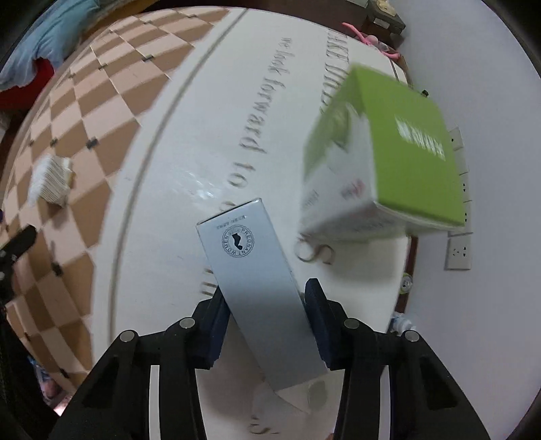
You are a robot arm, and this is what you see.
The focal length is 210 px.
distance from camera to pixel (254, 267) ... 103 millimetres.
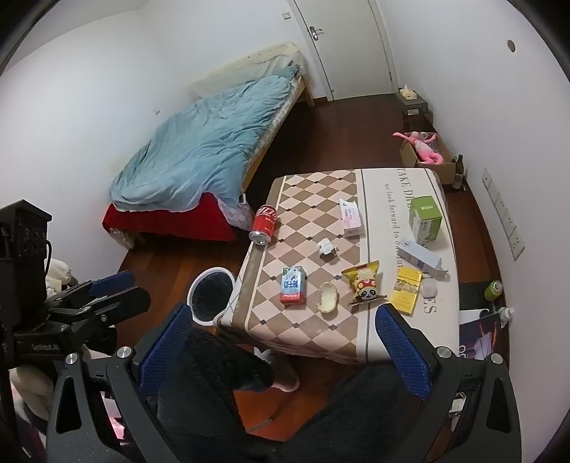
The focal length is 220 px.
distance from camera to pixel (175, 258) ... 1513 millimetres.
